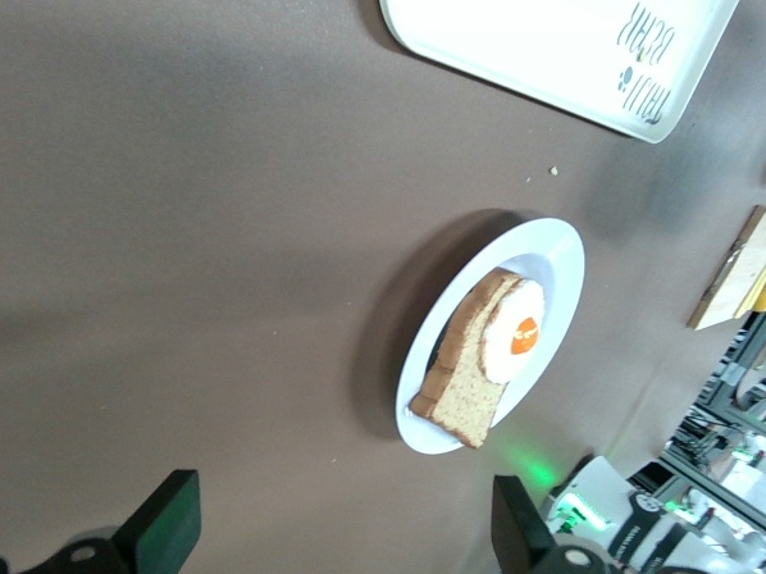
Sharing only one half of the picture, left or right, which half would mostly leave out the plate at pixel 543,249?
left
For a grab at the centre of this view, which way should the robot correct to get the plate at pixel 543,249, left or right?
right
